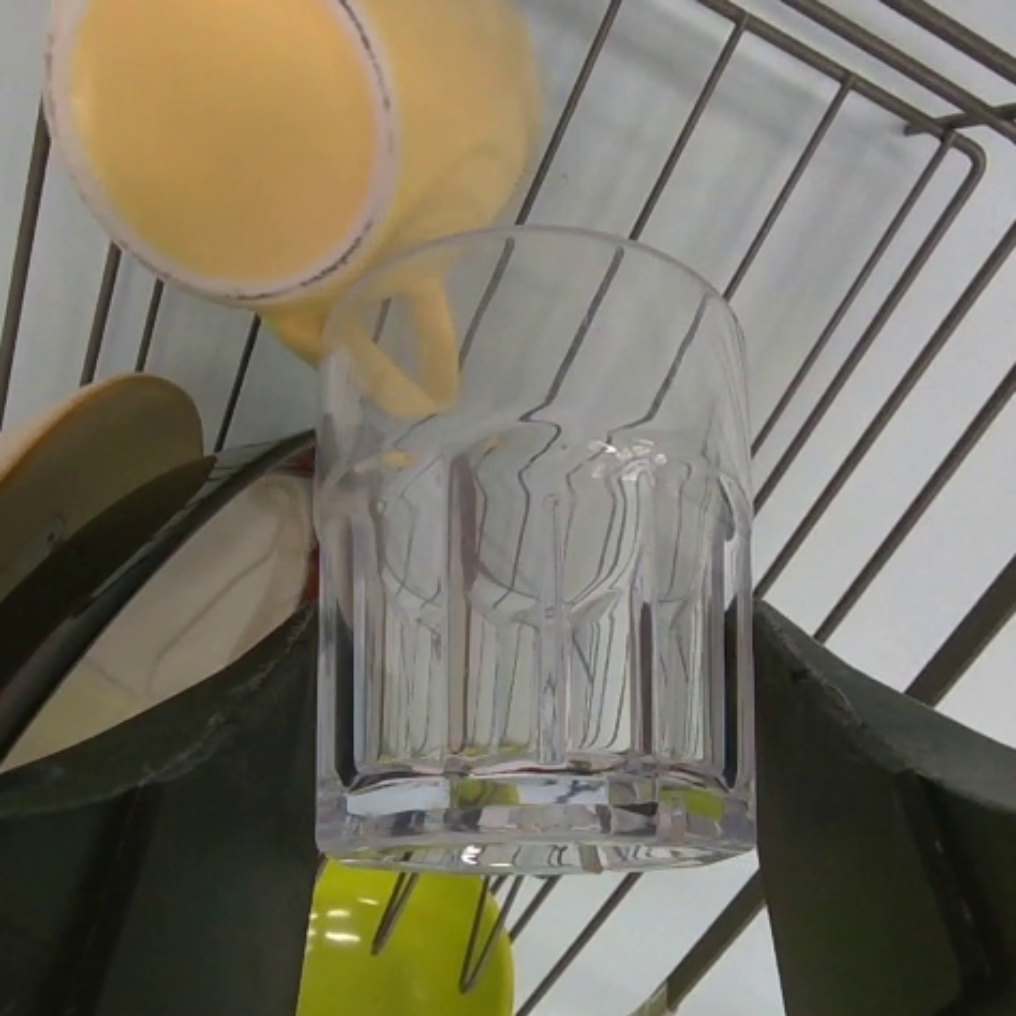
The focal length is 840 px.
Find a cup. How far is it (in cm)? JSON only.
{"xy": [536, 654], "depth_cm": 10.2}
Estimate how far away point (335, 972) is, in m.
0.300
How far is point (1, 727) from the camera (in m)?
0.124
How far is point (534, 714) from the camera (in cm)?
10.0
